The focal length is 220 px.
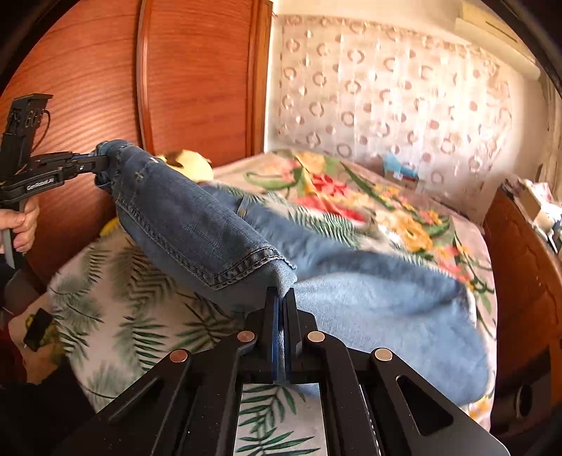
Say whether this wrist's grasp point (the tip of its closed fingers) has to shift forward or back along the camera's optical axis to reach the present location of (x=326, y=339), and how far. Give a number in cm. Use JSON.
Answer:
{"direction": "back", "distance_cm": 5.6}

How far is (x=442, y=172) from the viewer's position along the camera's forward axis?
1418mm

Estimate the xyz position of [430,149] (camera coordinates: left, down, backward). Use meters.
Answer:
(-1.264, -0.766, -1.409)

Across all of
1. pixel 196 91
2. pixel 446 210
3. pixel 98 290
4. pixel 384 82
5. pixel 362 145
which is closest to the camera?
pixel 98 290

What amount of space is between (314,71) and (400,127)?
3.026 feet

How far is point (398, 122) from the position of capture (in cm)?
145.0

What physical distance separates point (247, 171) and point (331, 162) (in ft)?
1.85

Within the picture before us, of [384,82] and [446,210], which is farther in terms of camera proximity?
[384,82]

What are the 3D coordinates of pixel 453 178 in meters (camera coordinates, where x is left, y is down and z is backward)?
(-1.464, -0.528, -1.373)

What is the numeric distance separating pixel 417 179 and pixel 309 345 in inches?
75.16

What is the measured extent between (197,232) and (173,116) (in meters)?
0.92

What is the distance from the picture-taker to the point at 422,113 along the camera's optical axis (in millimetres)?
1286

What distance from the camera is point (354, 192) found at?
109.3 centimetres

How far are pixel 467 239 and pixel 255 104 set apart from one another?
57.09 inches

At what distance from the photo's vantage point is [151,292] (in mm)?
261

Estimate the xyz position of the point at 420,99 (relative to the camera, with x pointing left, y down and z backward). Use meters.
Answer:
(-1.138, -1.141, -1.220)

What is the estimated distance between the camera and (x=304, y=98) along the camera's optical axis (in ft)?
5.75

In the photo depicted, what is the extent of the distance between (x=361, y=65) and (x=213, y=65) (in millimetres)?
1298

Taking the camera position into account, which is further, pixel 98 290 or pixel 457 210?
pixel 457 210

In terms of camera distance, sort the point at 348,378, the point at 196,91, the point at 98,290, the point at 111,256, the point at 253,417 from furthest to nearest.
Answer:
1. the point at 196,91
2. the point at 111,256
3. the point at 98,290
4. the point at 253,417
5. the point at 348,378

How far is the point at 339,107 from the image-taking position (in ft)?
5.38

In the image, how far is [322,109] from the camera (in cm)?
173.2

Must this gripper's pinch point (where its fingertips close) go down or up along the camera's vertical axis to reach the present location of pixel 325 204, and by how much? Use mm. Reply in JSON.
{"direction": "up", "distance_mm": 201}

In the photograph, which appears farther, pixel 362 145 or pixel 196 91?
pixel 362 145

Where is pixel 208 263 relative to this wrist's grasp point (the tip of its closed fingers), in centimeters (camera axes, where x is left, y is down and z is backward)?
(4.7, -2.2, -0.5)

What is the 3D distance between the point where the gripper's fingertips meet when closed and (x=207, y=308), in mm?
163

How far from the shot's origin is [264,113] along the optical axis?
6.475ft
